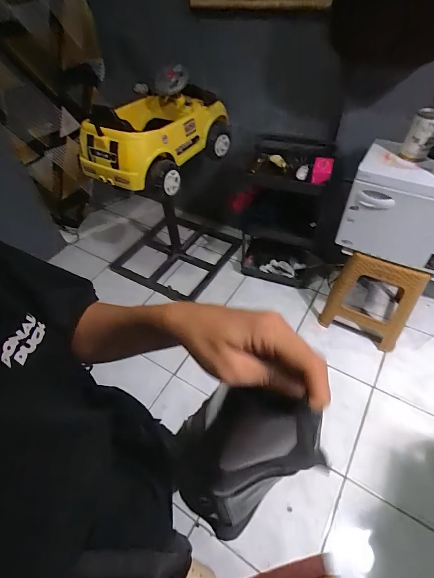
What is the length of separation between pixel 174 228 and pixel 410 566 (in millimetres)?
1883

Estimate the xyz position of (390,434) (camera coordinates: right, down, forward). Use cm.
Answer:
(68.6, 57.6, 120.3)

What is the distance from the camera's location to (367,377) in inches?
53.68

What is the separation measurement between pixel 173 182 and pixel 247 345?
1133 mm

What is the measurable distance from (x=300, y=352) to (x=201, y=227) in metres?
1.884

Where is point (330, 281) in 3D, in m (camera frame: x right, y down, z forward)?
(0.644, -0.041, 1.723)

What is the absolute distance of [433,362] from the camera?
54.69 inches

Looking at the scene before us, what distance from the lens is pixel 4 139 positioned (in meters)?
1.610

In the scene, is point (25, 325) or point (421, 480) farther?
point (421, 480)

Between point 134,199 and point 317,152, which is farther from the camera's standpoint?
point 134,199

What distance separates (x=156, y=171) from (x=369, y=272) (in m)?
0.933

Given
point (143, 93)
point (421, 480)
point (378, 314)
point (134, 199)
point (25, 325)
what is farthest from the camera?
point (134, 199)

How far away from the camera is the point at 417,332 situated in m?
1.499

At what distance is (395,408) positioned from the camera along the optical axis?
1281 mm

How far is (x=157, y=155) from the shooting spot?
116.8 cm

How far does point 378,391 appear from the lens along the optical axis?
4.368ft

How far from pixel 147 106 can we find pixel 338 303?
131.1 cm

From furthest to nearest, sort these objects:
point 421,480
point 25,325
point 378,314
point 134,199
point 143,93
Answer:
point 134,199
point 378,314
point 143,93
point 421,480
point 25,325

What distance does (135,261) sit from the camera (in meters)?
1.985

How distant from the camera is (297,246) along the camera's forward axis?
1.569m

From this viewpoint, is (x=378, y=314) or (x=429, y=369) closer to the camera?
(x=429, y=369)

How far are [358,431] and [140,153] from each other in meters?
1.367

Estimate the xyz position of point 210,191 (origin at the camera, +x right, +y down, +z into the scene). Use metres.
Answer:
(-0.036, -0.570, 1.783)
